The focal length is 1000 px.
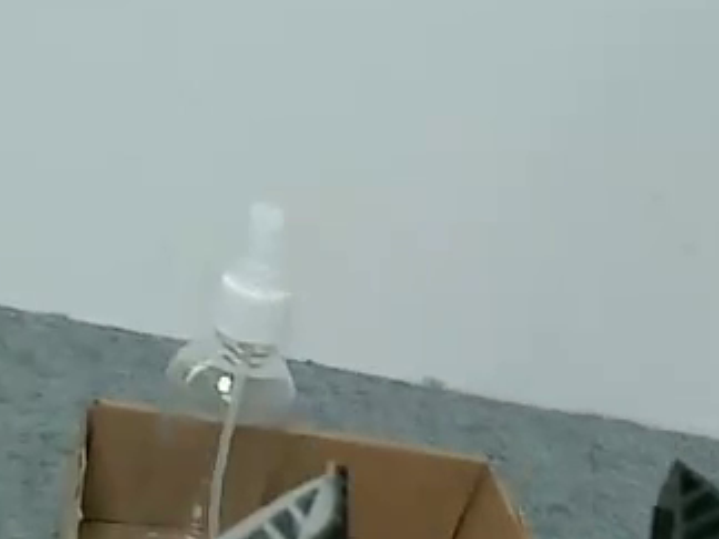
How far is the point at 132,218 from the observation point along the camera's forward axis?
57.7 cm

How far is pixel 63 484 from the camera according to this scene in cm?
45.1

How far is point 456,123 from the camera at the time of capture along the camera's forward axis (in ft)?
1.85

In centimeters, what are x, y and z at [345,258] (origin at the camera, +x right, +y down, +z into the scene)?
(-0.8, -0.6, 60.1)

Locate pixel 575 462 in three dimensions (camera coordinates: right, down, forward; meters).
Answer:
(0.134, 0.120, 0.608)

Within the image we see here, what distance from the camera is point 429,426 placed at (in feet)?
1.99

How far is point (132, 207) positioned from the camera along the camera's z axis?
1.881ft

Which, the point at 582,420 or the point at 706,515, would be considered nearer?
the point at 706,515

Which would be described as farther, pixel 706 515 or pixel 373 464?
pixel 373 464

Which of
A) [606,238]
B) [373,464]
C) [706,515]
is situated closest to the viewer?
[706,515]

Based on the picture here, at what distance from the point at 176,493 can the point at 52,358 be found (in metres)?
0.17

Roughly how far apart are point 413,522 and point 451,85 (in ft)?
0.79

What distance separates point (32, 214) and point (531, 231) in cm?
28.2

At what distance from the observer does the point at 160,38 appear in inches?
20.97

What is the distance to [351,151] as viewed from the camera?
1.867 feet

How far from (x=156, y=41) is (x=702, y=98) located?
299 mm

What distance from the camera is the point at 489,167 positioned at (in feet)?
1.90

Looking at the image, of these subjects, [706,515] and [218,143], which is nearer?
[706,515]

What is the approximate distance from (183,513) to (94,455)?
0.143 feet

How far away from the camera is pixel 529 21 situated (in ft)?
1.78

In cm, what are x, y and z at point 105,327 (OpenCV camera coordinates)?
(-14.5, 3.4, 59.2)

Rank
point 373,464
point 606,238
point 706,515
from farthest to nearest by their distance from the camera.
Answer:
point 606,238
point 373,464
point 706,515

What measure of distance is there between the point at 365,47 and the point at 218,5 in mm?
77
